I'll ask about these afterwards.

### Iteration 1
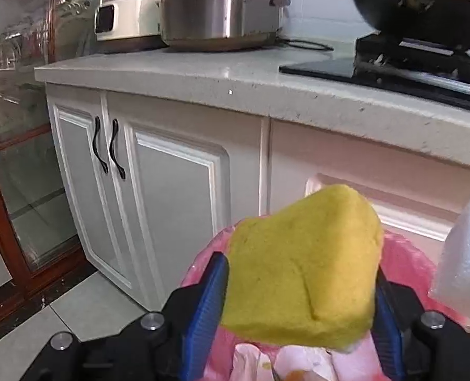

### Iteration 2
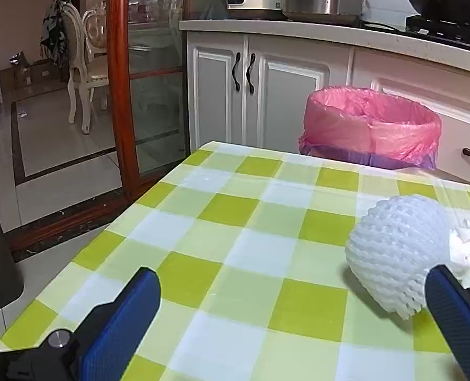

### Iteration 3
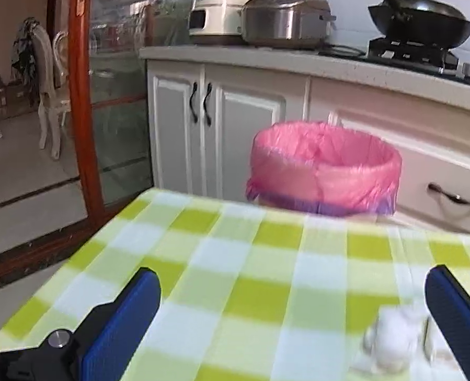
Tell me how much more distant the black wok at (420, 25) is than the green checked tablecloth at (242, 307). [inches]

roughly 11.9 inches

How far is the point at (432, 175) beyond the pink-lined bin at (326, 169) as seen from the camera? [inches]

roughly 4.5 inches

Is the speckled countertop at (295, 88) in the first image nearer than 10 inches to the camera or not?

no

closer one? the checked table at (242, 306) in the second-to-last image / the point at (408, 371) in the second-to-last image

the point at (408, 371) in the second-to-last image

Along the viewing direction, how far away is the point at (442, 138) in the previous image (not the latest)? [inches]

roughly 22.3 inches

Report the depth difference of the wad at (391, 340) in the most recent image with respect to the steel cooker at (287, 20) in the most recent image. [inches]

roughly -28.6 inches

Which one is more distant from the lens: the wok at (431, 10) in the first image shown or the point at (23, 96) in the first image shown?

the point at (23, 96) in the first image shown

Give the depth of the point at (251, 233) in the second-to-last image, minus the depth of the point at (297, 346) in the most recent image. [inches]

3.3 inches

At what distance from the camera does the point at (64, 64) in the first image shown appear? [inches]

roughly 27.4 inches

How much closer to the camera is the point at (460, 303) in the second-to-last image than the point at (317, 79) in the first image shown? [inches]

11.5 inches

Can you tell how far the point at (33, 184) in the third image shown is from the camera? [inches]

roughly 74.0 inches

